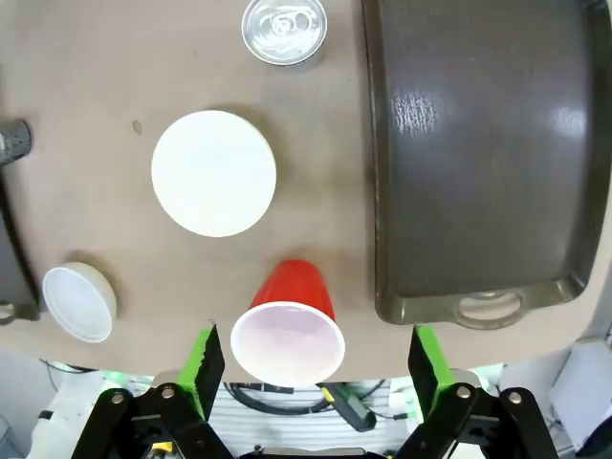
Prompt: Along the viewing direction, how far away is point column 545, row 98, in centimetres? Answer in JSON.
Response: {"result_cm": 27.5}

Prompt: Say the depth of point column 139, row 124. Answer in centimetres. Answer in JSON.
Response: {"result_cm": 31.7}

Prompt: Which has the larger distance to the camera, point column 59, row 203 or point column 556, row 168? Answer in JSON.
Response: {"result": "point column 59, row 203"}

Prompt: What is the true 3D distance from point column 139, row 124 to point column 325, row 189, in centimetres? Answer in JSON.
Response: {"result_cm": 20.6}

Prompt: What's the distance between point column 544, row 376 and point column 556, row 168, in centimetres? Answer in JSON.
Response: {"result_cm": 205.4}

